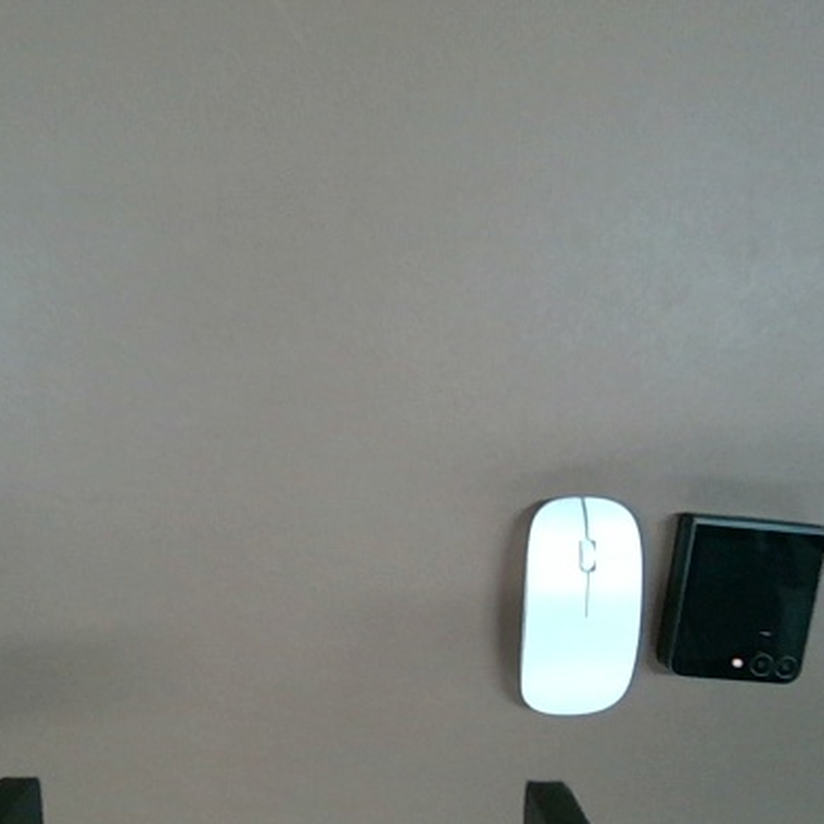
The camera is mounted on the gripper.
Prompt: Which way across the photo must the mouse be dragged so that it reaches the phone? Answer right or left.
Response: Right

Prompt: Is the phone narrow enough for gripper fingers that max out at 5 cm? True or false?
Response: False

